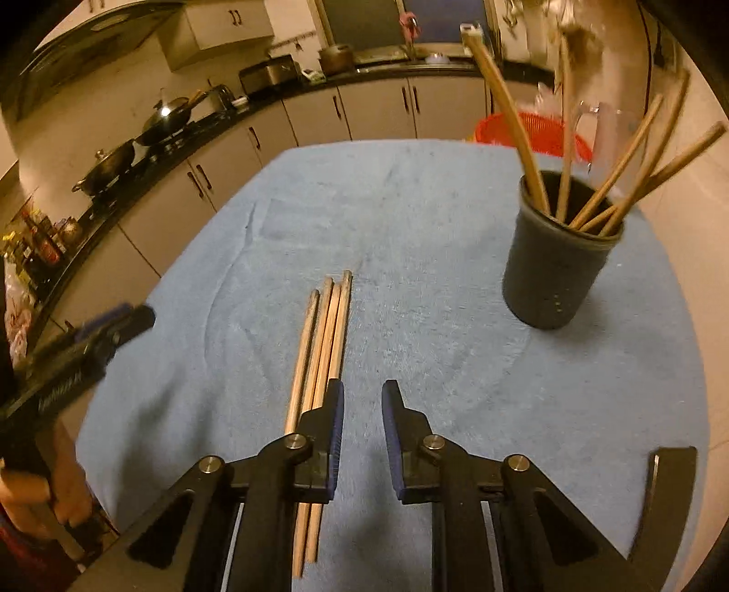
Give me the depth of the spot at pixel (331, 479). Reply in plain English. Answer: In this image, the depth of the spot at pixel (331, 479) is roughly 0.068 m.
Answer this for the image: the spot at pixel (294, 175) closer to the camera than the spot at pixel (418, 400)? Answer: Nope
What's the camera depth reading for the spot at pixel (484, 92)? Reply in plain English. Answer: As far as I can tell, the spot at pixel (484, 92) is 0.872 m from the camera.
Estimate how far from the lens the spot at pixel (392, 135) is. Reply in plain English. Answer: From the viewpoint of this photo, the spot at pixel (392, 135) is 1.240 m away.
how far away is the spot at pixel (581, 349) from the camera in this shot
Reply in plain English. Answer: The distance between the lens and the spot at pixel (581, 349) is 0.169 m.
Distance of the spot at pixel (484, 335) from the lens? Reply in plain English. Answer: The camera sees the spot at pixel (484, 335) at a depth of 0.197 m.
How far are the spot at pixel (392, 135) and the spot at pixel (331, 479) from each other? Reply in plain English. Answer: distance from the spot at pixel (392, 135) to the spot at pixel (331, 479) is roughly 1.545 m
